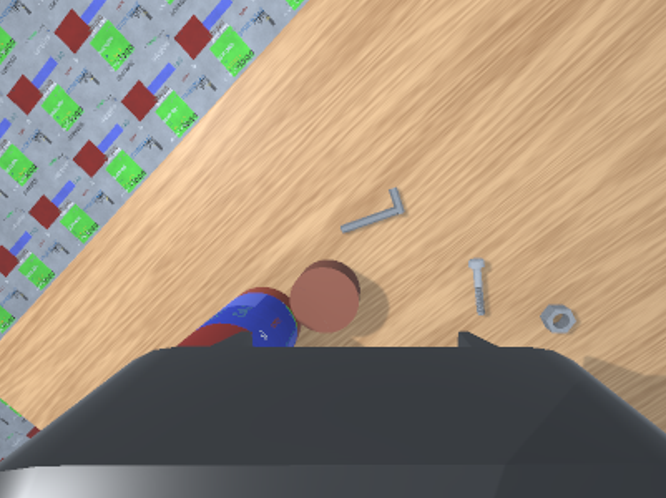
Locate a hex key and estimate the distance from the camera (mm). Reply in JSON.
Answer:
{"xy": [377, 216], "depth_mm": 235}

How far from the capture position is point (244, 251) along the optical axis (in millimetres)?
259

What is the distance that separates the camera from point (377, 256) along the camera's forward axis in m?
0.247

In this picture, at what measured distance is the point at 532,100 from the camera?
0.701 ft

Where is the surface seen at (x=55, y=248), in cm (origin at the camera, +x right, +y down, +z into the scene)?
(-104.3, 0.3, 132.1)

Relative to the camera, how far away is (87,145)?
1.230 m

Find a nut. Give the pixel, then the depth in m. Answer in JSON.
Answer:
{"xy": [562, 321], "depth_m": 0.235}

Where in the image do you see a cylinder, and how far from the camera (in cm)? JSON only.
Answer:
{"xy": [326, 296], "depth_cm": 23.0}

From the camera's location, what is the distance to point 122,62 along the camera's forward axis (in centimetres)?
116.1

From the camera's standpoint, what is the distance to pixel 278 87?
0.766 ft

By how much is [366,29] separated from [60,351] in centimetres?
35.6

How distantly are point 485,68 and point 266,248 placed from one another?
200mm

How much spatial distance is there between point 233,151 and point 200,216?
56 mm

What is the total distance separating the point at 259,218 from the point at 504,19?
0.214 meters

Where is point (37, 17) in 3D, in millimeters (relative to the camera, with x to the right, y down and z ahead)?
(-947, -745, 1169)

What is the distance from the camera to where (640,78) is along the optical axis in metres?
0.203

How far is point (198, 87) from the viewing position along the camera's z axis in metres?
1.145

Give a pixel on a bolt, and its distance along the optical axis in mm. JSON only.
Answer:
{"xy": [477, 283], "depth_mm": 232}
